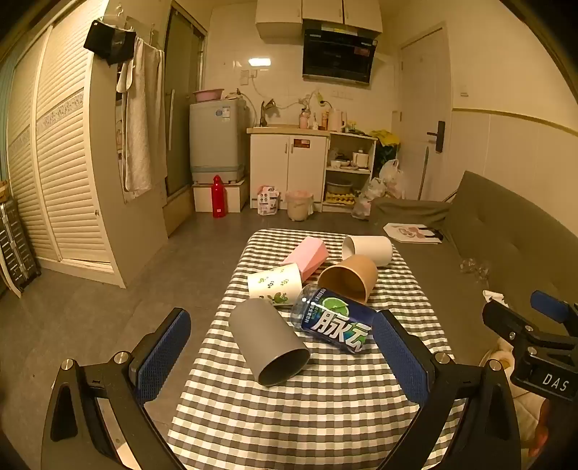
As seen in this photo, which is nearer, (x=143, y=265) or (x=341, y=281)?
(x=341, y=281)

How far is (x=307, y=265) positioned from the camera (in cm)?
39.9

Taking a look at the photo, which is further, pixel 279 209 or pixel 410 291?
pixel 279 209

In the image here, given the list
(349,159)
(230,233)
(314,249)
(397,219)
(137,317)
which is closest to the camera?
(314,249)

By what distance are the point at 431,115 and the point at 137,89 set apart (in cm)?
210.0

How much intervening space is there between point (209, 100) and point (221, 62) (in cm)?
72.1

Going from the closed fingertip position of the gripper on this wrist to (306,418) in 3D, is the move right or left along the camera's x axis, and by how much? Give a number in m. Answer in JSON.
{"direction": "right", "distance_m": 0.029}

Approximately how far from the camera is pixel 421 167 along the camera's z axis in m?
1.546

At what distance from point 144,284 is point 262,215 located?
1243 millimetres

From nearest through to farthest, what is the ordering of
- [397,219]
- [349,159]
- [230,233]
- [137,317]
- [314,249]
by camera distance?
1. [314,249]
2. [137,317]
3. [397,219]
4. [230,233]
5. [349,159]

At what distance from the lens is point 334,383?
238 millimetres

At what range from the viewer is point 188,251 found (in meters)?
1.454

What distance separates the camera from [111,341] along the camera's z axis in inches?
29.01

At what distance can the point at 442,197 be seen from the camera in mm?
1287

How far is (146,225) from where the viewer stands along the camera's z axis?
1.268 metres

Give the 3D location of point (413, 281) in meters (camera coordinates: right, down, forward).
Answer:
(0.290, 0.075, 0.422)

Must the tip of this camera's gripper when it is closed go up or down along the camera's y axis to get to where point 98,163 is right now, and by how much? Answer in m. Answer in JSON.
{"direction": "up", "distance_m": 0.442}

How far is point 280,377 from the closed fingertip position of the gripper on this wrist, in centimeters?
17.1

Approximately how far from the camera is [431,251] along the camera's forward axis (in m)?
0.935

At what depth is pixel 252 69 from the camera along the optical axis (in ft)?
5.935

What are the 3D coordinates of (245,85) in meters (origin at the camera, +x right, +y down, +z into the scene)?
(-0.377, -1.728, 1.902)

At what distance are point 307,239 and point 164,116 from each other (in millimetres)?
1443

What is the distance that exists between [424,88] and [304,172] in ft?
4.738

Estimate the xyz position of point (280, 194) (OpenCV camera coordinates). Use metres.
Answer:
(0.001, -0.509, 2.093)

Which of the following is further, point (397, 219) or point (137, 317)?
point (397, 219)

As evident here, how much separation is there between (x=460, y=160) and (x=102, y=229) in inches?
85.86

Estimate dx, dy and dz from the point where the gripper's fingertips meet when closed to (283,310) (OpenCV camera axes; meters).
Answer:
(0.005, 0.067, 0.222)
